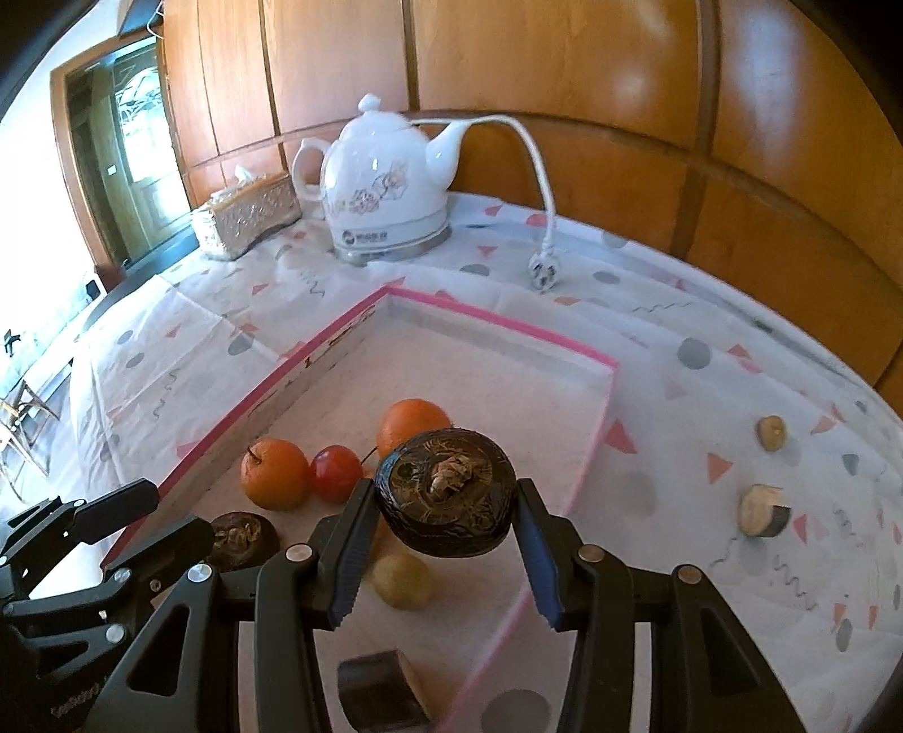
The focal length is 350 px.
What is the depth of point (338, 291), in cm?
30.9
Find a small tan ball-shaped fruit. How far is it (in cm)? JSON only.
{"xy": [399, 576], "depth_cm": 12.8}
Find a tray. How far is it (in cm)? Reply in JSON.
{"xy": [509, 380], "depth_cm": 22.7}
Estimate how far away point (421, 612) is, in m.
0.134
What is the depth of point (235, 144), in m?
0.605
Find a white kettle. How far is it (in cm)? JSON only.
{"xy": [387, 176], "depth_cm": 29.9}
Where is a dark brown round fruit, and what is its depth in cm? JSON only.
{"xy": [446, 484], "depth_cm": 10.4}
